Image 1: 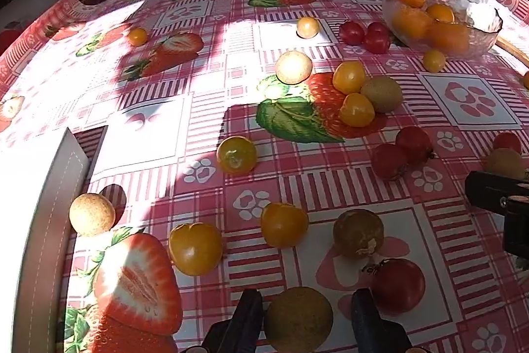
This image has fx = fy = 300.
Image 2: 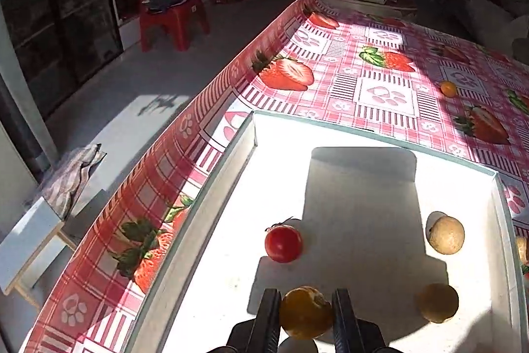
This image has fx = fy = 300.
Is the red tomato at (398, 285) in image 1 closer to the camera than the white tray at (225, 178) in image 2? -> yes
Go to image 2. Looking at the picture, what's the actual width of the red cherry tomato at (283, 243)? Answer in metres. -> 0.023 metres
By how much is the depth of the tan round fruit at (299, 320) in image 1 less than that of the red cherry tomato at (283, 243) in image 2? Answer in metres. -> 0.069 metres
